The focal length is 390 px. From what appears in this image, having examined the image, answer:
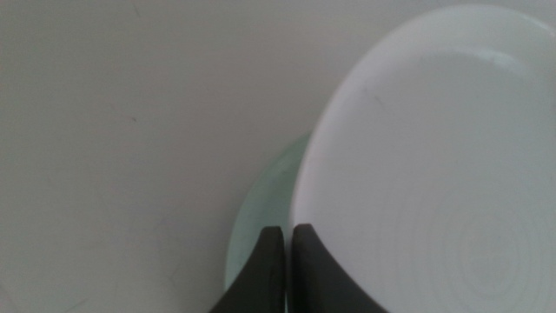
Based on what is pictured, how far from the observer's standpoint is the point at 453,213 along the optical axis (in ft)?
0.477

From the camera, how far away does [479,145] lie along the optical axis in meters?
0.150

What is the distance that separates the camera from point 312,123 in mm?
259

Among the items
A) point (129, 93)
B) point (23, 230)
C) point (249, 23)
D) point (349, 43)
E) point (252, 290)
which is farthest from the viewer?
point (349, 43)

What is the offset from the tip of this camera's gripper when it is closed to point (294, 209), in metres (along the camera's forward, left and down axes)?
(0.029, -0.003, -0.011)

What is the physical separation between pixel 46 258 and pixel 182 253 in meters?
0.064

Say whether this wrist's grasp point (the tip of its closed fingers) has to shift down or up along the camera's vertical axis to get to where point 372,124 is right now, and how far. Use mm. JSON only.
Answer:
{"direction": "up", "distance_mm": 43}

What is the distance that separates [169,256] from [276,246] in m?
0.128

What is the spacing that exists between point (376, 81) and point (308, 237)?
0.069m

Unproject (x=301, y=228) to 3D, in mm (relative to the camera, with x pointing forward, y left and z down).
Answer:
(114, -7, 21)

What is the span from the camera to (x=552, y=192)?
156 millimetres

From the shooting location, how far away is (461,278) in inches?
5.72

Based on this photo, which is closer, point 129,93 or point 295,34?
point 129,93

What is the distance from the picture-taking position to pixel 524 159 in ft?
0.506

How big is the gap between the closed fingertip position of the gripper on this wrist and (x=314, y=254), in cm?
2.5

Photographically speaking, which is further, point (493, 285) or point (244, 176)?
point (244, 176)

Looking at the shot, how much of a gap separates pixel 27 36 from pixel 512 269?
25.5cm

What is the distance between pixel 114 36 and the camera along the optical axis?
0.228 metres

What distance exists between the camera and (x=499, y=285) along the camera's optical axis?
0.488 ft

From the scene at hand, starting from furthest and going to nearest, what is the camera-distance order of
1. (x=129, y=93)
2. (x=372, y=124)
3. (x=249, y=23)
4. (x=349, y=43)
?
(x=349, y=43)
(x=249, y=23)
(x=129, y=93)
(x=372, y=124)

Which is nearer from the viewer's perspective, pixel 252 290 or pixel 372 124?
pixel 252 290

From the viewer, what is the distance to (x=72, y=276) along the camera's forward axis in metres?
0.195

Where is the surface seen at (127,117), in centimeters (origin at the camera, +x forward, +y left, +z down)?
(22.0, 8.4, -2.2)

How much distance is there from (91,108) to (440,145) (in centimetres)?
17.7

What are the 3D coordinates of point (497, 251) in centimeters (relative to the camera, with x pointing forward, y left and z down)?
(14.9, -8.3, 3.6)

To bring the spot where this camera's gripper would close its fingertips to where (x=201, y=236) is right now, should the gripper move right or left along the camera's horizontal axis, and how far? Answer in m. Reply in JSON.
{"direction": "left", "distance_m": 0.046}
